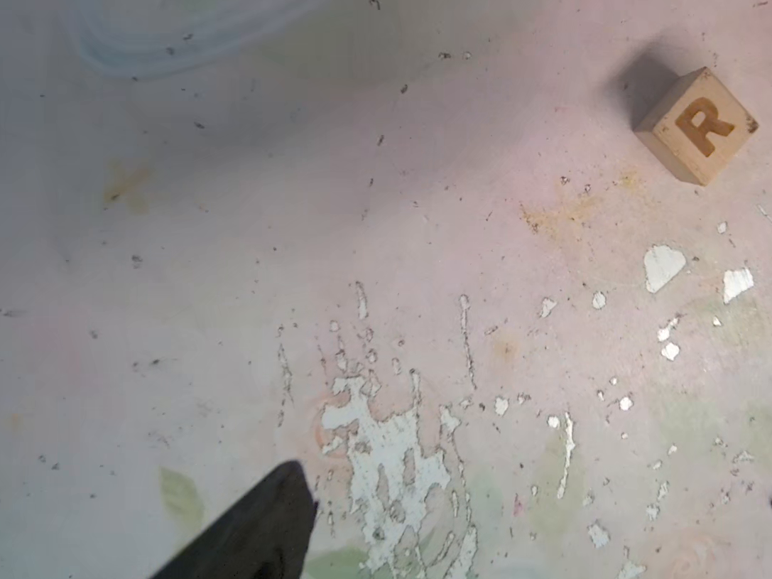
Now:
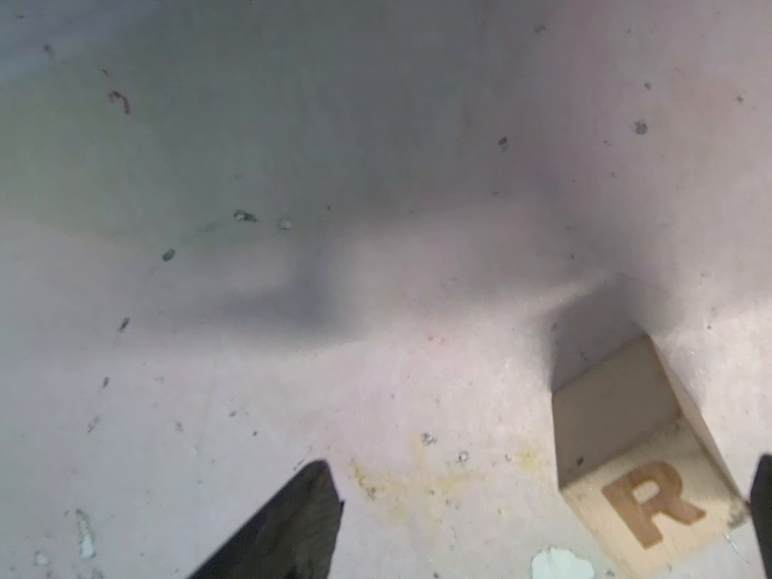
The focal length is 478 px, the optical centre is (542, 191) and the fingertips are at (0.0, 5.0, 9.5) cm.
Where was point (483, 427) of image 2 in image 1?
[596, 164]
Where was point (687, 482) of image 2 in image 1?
[719, 108]
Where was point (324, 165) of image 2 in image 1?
[484, 15]
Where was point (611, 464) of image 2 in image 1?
[676, 105]
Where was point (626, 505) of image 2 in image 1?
[690, 130]
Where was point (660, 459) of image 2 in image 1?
[702, 96]
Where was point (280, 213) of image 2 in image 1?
[463, 49]
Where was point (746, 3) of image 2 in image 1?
out of view
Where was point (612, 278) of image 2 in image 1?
[652, 46]
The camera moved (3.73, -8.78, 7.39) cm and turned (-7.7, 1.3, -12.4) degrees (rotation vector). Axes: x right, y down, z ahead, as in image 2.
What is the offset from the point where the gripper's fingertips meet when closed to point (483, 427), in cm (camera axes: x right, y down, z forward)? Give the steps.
In image 1: (596, 164)
Lens distortion: small
Corrected for the turn = (596, 164) rotated by (7.7, -1.3, 12.4) degrees = (597, 111)
Parallax in y = 111 - 427 = -316 px
Pixels from centre = 111 - 191 = -80 px
Depth = (focal length · move down - pixels from centre · move ahead) / parallax = (478 · (-8.78) - (-80) · 7.39) / (-316) = (-4196.84 - (-591.2)) / (-316) = -3605.64 / (-316) = 11.4 cm
Right of the camera ≈ -1.4 cm
Down from the camera ≈ 5.2 cm
Offset = (right, down, depth) - fingertips = (-1.4, 5.2, 11.4) - (0.0, 5.0, 9.5) = (-1.4, 0.2, 1.9) cm
Between the fingers? no
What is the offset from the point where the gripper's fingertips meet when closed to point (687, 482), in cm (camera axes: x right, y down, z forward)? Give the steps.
In image 1: (719, 108)
Lens distortion: small
Corrected for the turn = (719, 108) rotated by (7.7, -1.3, 12.4) degrees = (732, 82)
Parallax in y = 82 - 482 = -400 px
Pixels from centre = 82 - 191 = -109 px
Depth = (focal length · move down - pixels from centre · move ahead) / parallax = (478 · (-8.78) - (-109) · 7.39) / (-400) = (-4196.84 - (-805.51)) / (-400) = -3391.33 / (-400) = 8.5 cm
Right of the camera ≈ 2.6 cm
Down from the camera ≈ 4.8 cm
Offset = (right, down, depth) - fingertips = (2.6, 4.8, 8.5) - (0.0, 5.0, 9.5) = (2.6, -0.2, -1.0) cm
Between the fingers? maybe
